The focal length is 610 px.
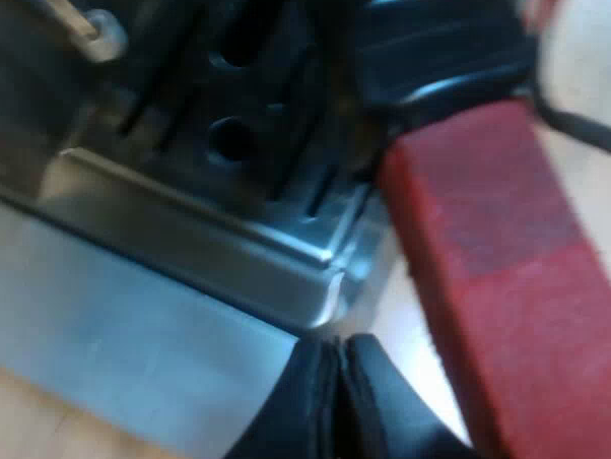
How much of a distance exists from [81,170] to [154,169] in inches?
1.08

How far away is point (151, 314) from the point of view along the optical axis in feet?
0.733

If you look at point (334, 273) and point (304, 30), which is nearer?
point (334, 273)

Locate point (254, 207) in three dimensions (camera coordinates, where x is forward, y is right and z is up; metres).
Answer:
(0.227, -0.019, 0.008)

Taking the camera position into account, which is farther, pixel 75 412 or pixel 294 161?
pixel 75 412

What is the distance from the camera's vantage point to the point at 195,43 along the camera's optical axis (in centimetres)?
24.7

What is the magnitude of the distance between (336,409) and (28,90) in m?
0.164

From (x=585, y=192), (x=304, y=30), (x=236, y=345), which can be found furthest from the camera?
(x=585, y=192)

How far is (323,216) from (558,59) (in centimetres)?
16.8

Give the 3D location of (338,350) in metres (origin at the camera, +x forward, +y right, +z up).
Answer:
(0.107, 0.006, -0.021)

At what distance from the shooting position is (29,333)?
0.726 feet

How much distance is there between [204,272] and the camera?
0.225 meters

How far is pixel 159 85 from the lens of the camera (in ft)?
0.792

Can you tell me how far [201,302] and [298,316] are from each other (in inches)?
1.42

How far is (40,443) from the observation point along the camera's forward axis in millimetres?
258

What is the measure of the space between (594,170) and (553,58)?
62mm

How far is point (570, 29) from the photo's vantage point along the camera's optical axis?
31.6 centimetres

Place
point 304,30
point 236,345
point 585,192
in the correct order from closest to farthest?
point 236,345, point 304,30, point 585,192

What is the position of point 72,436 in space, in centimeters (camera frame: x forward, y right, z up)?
(25.9, -9.7, -8.7)

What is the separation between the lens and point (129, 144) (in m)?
0.234

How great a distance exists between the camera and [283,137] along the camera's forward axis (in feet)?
0.771

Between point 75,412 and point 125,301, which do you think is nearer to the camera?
point 125,301
